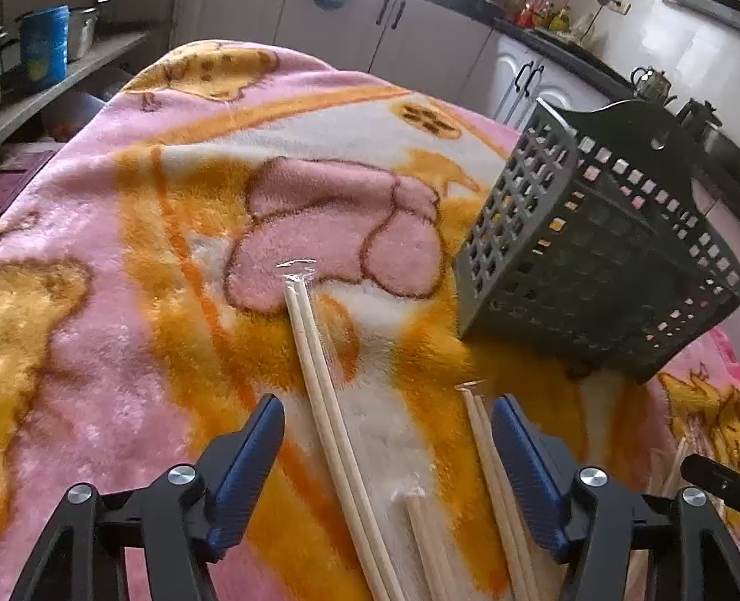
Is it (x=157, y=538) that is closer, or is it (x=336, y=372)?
(x=157, y=538)

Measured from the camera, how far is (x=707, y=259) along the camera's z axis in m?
0.191

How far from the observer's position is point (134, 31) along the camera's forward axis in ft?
2.862

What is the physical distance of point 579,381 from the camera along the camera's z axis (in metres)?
0.209

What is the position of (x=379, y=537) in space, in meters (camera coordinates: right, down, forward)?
(0.003, 0.090, 0.124)

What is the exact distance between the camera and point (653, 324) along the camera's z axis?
18.8 centimetres

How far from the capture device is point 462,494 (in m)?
0.146

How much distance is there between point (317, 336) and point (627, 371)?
0.734 ft

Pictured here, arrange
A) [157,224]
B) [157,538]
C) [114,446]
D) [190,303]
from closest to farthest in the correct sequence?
[157,538] < [114,446] < [190,303] < [157,224]

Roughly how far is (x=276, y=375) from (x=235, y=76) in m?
0.359

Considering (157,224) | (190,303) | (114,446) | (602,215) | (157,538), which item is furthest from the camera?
(157,224)

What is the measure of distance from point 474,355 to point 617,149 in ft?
0.505

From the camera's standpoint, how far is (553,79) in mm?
877

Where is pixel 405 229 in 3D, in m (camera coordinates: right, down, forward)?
(0.024, -0.048, 0.251)

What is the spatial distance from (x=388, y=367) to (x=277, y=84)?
352 millimetres

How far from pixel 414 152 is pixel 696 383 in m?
0.358

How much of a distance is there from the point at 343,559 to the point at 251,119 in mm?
323

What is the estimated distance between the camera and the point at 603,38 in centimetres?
121.8

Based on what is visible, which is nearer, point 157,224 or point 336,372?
point 336,372

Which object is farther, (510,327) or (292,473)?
(510,327)

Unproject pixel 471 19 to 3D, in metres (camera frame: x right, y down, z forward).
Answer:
(0.391, -1.130, 1.161)

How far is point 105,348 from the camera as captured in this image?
0.448 feet

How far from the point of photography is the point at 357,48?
1258mm
